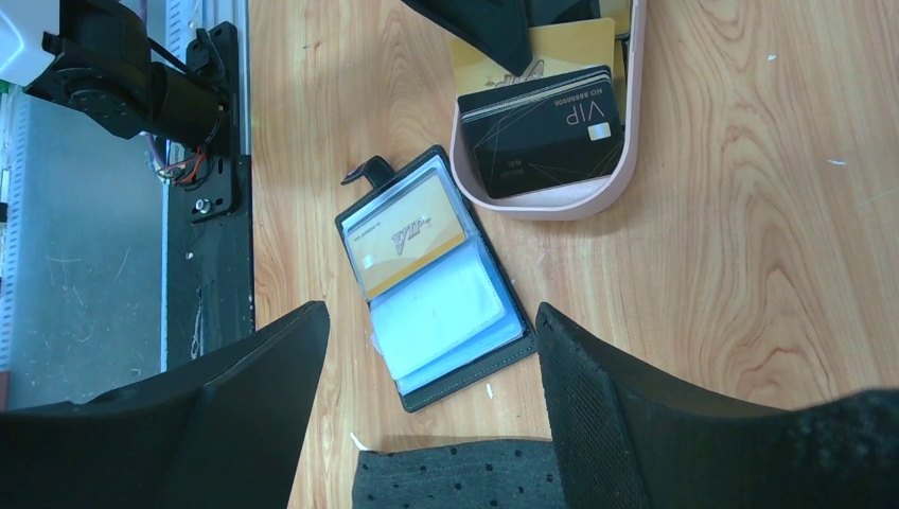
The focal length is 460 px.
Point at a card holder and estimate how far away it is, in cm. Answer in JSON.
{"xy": [476, 347], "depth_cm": 28.0}
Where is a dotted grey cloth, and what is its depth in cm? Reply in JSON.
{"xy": [491, 472], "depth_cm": 27.5}
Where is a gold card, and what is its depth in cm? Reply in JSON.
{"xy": [410, 232], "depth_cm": 31.6}
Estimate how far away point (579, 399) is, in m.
0.096
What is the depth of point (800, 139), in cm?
22.8
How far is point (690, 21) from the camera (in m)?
0.259
